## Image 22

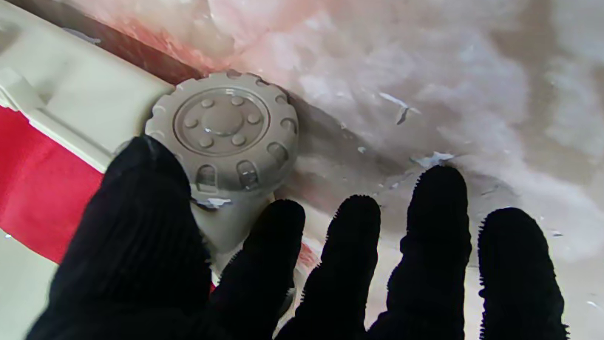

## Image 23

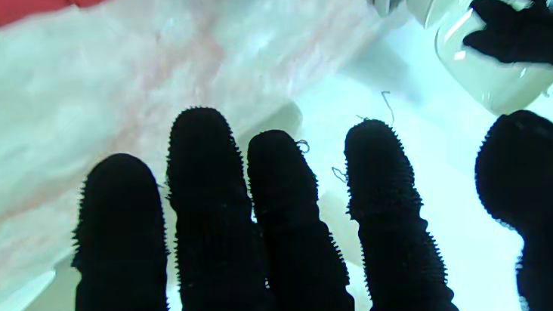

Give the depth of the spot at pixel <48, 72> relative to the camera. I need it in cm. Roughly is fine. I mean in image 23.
24 centimeters

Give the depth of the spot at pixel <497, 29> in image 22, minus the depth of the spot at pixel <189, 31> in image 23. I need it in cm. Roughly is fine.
-20 centimeters

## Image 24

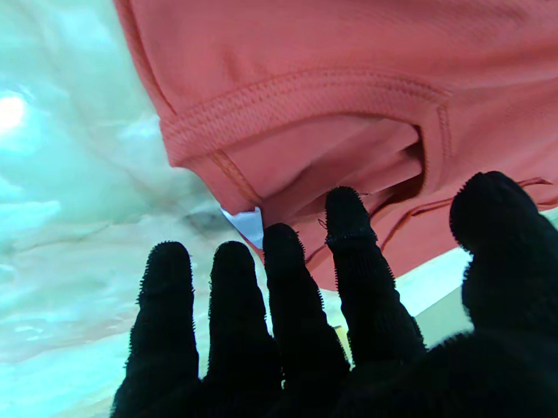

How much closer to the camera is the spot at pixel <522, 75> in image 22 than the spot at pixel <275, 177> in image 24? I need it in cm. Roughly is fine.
2 centimeters

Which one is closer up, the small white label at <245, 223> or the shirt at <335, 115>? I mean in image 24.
the shirt

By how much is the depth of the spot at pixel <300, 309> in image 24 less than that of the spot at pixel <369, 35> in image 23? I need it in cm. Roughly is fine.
56 centimeters

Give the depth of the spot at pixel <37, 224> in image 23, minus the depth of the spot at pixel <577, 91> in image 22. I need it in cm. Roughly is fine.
25 centimeters

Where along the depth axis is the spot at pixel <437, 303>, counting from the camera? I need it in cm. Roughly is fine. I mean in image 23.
10 centimeters

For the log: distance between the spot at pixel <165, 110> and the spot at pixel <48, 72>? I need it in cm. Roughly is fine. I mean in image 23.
13 centimeters

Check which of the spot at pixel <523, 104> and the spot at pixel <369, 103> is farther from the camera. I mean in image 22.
the spot at pixel <369, 103>

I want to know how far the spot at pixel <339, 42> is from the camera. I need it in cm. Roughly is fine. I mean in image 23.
58 centimeters

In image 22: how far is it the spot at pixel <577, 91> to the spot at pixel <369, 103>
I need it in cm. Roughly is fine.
6 centimeters

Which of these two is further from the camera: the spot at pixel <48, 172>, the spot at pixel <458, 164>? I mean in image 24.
the spot at pixel <458, 164>

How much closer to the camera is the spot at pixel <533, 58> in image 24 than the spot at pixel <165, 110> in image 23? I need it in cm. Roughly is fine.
25 centimeters

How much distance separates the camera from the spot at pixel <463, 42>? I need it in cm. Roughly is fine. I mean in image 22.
11 centimeters

